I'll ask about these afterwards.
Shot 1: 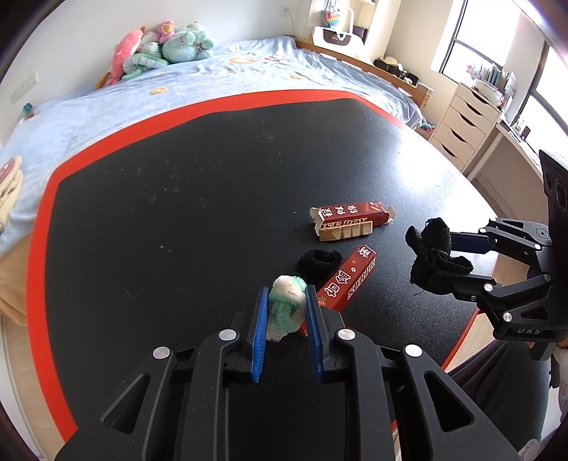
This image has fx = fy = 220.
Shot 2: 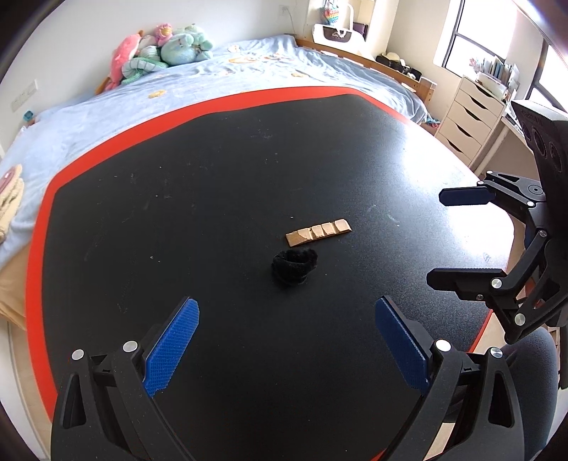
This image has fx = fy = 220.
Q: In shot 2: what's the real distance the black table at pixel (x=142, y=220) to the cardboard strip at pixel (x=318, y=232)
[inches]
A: ~6.6 inches
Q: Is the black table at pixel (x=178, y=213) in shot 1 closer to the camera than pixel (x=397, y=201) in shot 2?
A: Yes
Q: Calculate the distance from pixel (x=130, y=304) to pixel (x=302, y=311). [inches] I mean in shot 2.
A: ~5.4 inches
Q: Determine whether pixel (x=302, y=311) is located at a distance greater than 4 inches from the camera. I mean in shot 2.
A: Yes
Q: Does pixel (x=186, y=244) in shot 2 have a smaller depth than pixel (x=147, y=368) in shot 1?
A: No
